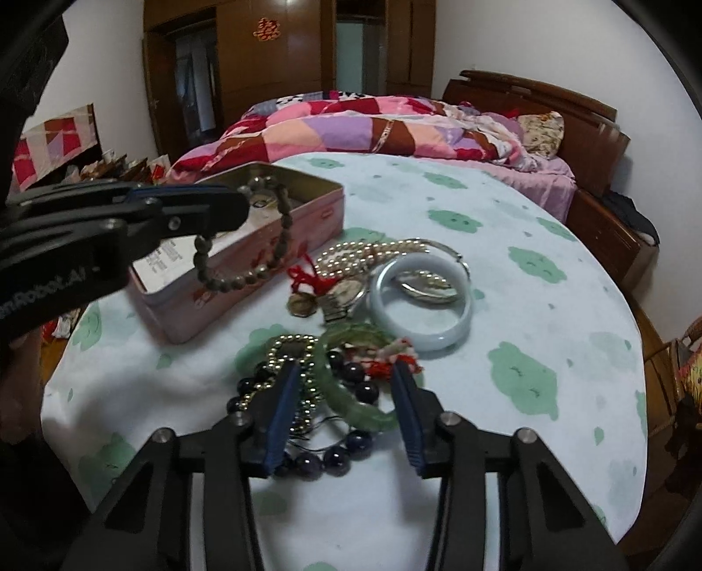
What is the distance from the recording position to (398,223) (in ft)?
0.898

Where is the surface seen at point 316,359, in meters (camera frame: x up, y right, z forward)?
(-0.030, -0.013, 0.133)

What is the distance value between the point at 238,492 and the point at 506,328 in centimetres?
19.3

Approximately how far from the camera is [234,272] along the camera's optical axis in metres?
0.174

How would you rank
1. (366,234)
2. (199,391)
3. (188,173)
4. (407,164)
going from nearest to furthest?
(199,391), (366,234), (407,164), (188,173)

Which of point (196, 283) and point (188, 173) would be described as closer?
point (196, 283)

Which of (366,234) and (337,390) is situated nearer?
(337,390)

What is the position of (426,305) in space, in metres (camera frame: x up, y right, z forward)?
(-0.005, 0.062, 0.192)

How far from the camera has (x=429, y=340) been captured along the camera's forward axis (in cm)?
15.7

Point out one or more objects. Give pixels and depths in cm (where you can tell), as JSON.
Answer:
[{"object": "open pink tin", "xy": [183, 311], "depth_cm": 15.0}, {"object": "gold bead bracelet", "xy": [294, 343]}, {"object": "watch", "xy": [347, 294], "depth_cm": 17.9}, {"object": "pearl strand", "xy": [364, 259]}, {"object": "round table", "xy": [549, 264], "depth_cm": 22.3}, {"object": "green jade bangle", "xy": [351, 404]}]

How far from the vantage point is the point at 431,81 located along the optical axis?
2492mm

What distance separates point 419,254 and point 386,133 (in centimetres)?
90.5

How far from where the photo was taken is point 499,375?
0.144 m

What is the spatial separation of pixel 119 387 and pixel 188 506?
0.130m

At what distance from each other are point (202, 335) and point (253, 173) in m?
0.228

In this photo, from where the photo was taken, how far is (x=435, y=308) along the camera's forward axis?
19.0 centimetres

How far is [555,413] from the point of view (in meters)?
0.117

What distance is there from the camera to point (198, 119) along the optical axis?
3223 millimetres
